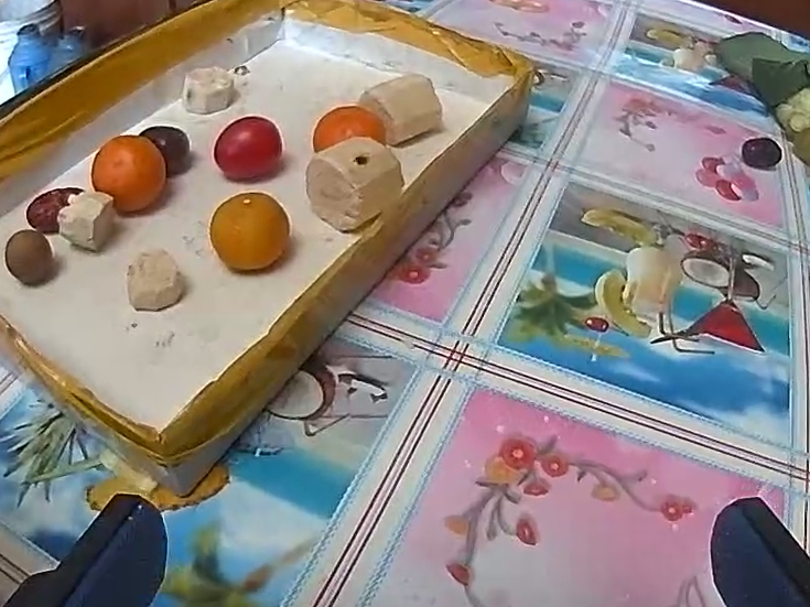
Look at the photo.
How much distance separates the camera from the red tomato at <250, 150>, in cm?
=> 30.6 centimeters
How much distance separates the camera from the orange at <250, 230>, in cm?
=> 25.6 centimeters
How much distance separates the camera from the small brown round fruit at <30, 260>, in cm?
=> 24.4 centimeters
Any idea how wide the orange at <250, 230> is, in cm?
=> 3.2 centimeters
